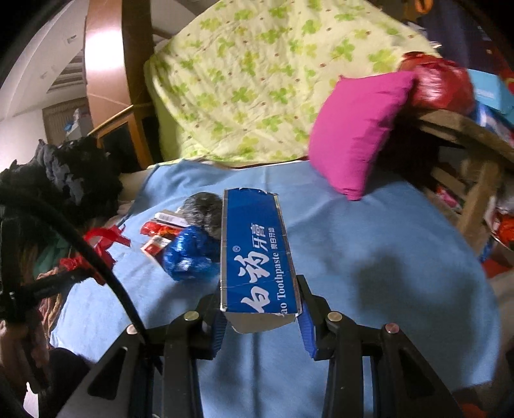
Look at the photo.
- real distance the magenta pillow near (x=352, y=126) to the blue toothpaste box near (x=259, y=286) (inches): 18.3
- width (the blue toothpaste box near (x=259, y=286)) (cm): 4.0
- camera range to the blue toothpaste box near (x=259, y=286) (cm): 9.9
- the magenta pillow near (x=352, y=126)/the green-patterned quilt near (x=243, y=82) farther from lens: green-patterned quilt
